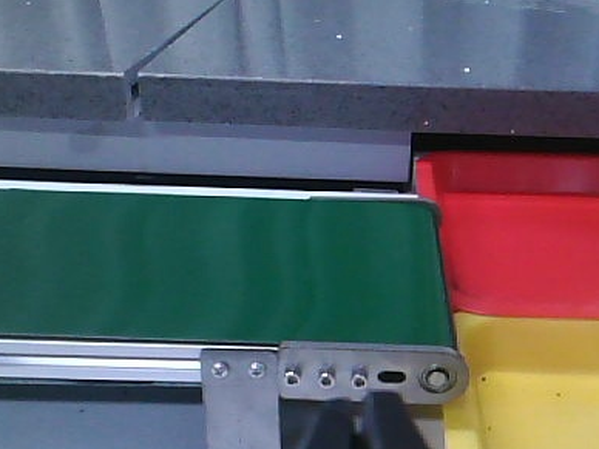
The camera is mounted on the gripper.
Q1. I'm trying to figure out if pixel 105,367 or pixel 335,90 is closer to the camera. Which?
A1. Pixel 105,367

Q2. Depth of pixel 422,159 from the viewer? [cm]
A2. 62.0 cm

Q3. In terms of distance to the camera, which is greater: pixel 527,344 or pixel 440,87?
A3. Pixel 440,87

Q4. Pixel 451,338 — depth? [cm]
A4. 32.6 cm

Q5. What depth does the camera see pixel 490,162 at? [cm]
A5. 61.3 cm

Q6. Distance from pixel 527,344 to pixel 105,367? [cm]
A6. 21.9 cm

